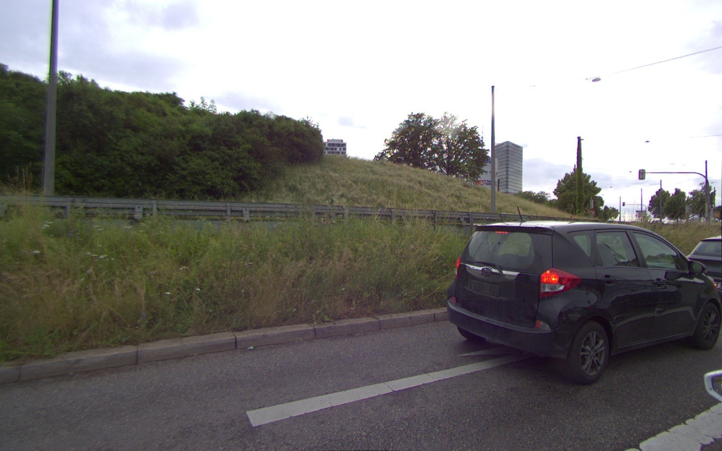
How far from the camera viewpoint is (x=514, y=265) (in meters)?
4.25

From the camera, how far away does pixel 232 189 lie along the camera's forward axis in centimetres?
2352

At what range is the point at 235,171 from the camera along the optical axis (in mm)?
23410

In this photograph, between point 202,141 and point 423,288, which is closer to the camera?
point 423,288

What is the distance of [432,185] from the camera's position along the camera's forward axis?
3697 centimetres

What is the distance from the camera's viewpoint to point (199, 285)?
17.5 ft

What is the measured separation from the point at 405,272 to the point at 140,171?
1858cm

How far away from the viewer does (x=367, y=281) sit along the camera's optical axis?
19.7ft

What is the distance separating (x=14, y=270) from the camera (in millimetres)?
4623

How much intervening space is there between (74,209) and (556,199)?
57.1 meters

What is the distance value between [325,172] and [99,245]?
2625 centimetres

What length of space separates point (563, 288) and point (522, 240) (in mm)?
647

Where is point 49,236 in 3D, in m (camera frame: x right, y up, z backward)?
(-4.70, -0.12, -5.54)

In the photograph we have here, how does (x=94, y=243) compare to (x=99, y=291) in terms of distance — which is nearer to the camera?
(x=99, y=291)

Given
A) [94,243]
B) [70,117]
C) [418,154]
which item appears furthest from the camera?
[418,154]

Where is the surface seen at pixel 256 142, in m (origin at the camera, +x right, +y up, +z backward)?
(-7.39, 5.67, -25.49)

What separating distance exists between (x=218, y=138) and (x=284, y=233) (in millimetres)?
19099

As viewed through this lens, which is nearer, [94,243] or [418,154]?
[94,243]

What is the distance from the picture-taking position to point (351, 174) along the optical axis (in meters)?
31.9

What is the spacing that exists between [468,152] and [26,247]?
49.6m

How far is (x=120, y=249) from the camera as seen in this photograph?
5.73 m

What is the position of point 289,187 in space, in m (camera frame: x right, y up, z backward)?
(-5.36, 2.82, -26.71)

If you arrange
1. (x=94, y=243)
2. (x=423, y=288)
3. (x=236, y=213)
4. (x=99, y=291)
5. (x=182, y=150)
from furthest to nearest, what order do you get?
(x=182, y=150), (x=236, y=213), (x=423, y=288), (x=94, y=243), (x=99, y=291)
